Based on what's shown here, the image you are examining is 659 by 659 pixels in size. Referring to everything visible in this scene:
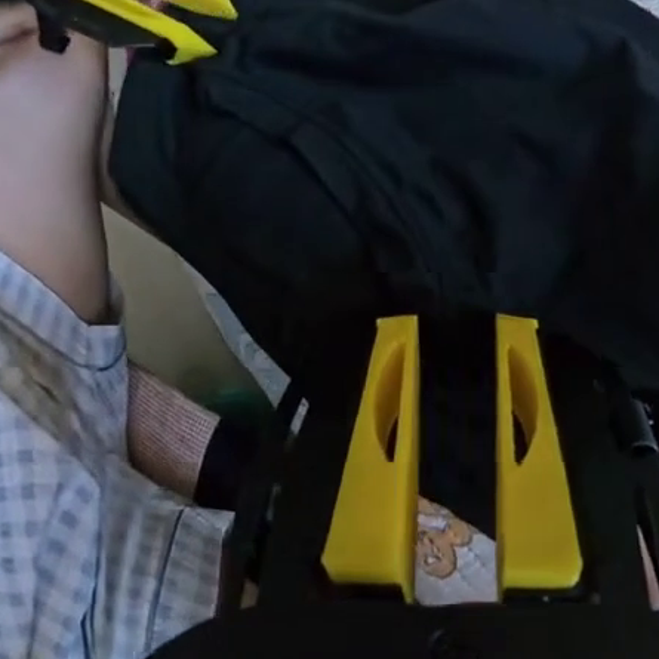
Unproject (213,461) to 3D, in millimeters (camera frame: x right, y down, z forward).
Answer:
(-110, 118, 376)

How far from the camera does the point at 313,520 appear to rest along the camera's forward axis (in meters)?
0.07

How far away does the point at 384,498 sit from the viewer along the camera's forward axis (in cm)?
7.0

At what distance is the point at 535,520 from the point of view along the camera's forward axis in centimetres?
5.8

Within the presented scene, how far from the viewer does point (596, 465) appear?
6.2cm

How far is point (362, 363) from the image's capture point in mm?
100

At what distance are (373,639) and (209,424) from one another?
0.36m

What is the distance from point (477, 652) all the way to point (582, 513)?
0.100 feet

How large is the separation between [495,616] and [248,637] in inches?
1.35

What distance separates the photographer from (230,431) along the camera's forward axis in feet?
1.26

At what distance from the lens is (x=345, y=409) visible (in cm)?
9.0

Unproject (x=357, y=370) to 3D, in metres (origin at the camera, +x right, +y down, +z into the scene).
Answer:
(0.006, 0.010, 0.099)

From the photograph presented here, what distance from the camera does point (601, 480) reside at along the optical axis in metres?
0.06

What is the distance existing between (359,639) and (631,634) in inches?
1.42

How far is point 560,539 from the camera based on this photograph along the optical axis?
54mm

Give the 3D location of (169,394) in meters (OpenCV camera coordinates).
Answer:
(-0.159, 0.062, 0.404)

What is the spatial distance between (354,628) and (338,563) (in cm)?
1.4
